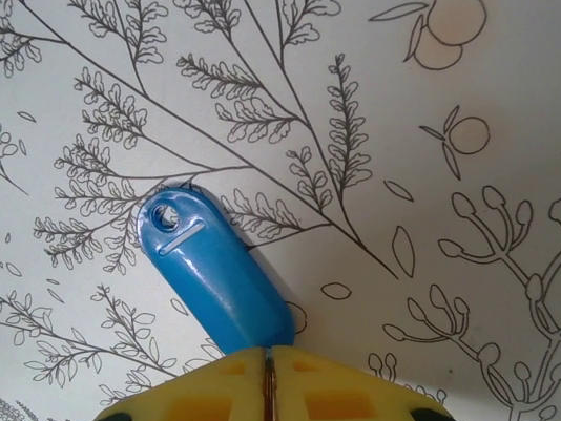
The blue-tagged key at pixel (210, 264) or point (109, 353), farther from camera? point (109, 353)
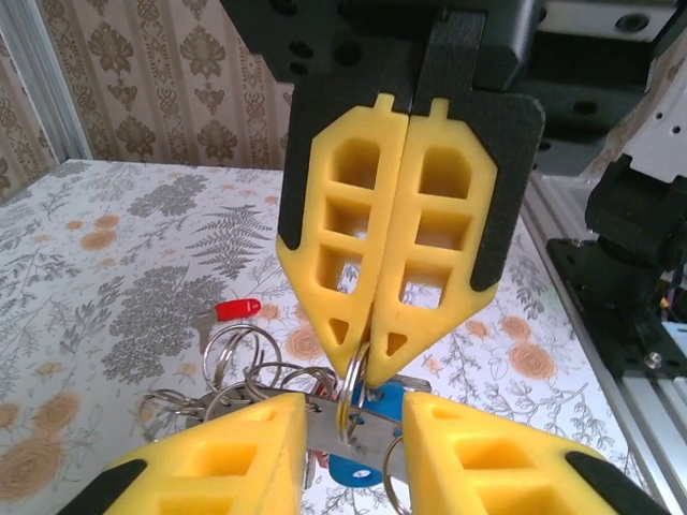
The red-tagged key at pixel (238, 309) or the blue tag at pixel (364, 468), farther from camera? red-tagged key
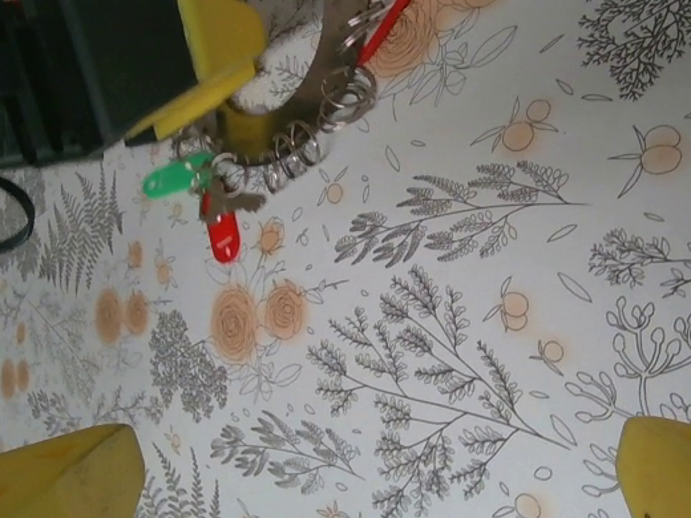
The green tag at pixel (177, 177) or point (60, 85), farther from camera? green tag at pixel (177, 177)
